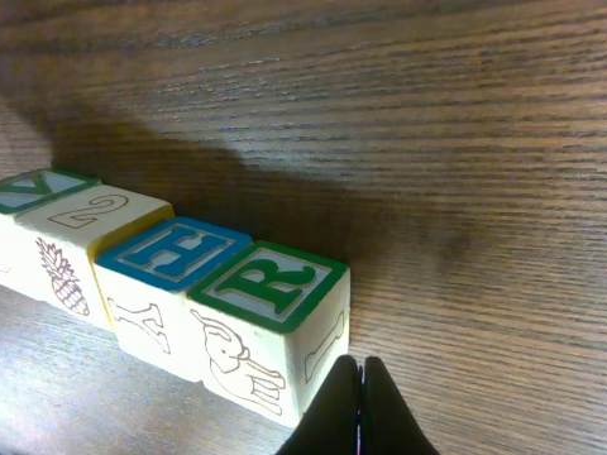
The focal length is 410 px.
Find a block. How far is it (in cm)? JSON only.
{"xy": [151, 267], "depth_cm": 10.1}
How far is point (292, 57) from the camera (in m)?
0.090
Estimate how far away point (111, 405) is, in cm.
22.0
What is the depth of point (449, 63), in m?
0.078
